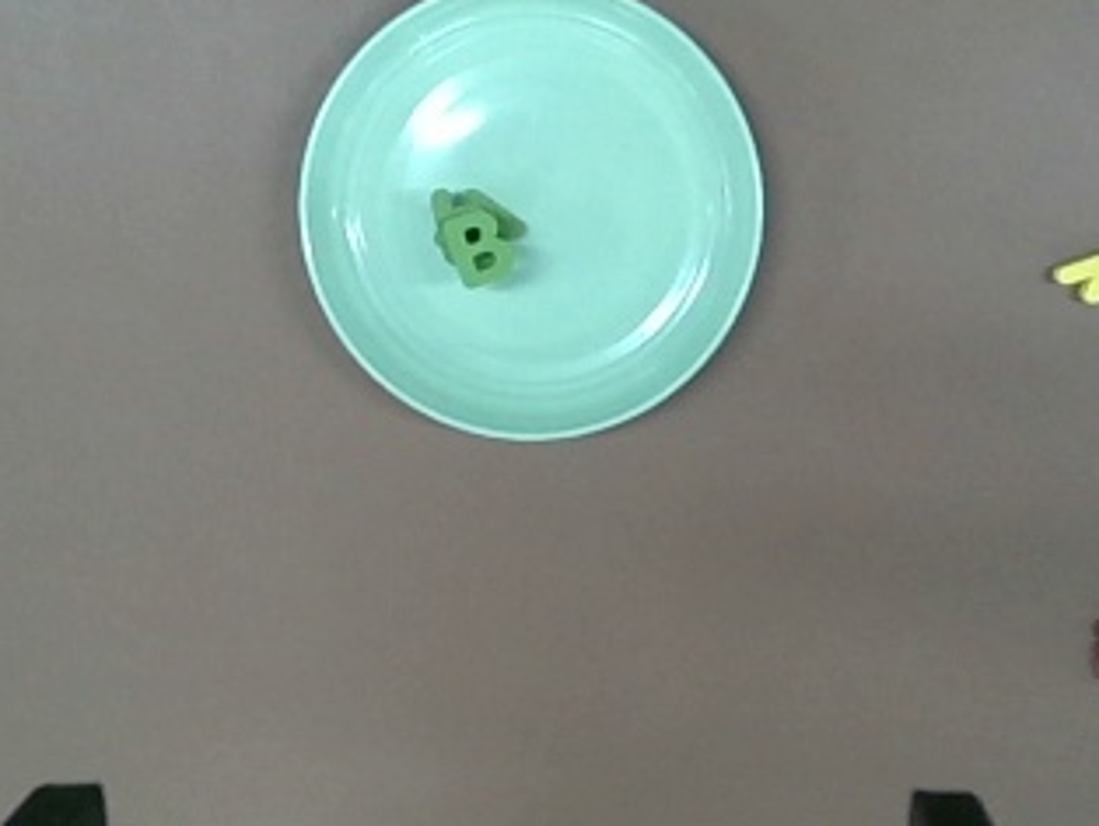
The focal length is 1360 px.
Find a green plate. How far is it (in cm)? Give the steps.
Pixel: (547, 96)
Edges: (299, 208), (761, 208)
Size in the image = 761 - 299 = 462 px
True size: about 20.0 cm
Depth = focal length * true size / size in the image = 1360 * 20.0 / 462 = 58.9 cm
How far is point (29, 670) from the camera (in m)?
0.64
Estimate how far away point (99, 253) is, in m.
0.61
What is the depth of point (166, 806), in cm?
65.1
